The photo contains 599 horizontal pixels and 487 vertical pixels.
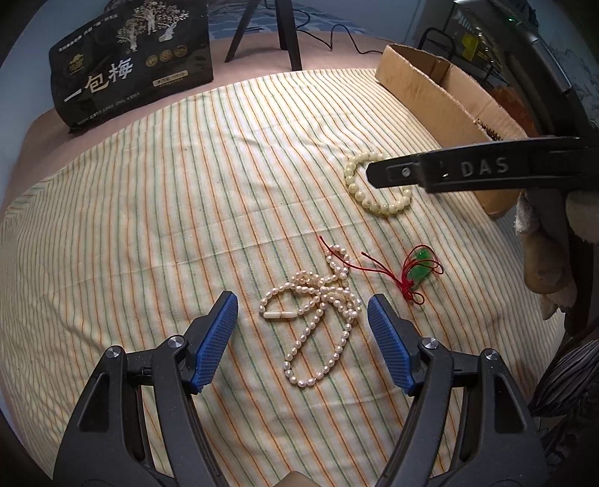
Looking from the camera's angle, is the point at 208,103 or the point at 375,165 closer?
the point at 375,165

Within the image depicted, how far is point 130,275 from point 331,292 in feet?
0.44

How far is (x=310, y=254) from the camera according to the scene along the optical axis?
14.6 cm

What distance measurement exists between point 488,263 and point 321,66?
341mm

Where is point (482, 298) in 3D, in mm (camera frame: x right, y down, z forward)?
(153, 48, 144)

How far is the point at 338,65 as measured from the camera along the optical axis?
286mm

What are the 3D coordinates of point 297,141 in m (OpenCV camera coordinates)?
(-0.001, -0.088, 0.187)

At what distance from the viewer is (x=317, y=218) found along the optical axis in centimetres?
15.7

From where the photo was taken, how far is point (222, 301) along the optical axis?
10.5cm

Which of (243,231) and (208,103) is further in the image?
(208,103)

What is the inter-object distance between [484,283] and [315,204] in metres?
0.16

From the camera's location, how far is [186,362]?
0.07m

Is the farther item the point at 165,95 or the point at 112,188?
the point at 165,95

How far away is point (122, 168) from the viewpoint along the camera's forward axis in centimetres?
15.9

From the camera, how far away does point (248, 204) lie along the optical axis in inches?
6.14

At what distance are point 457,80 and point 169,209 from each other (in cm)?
46.1

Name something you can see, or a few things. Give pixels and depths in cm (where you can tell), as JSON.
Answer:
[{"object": "matt woven striped cloth", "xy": [157, 209], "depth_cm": 14.7}, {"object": "bag", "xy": [131, 63]}, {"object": "pearl necklace", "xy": [318, 319]}]

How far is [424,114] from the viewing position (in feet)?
0.70
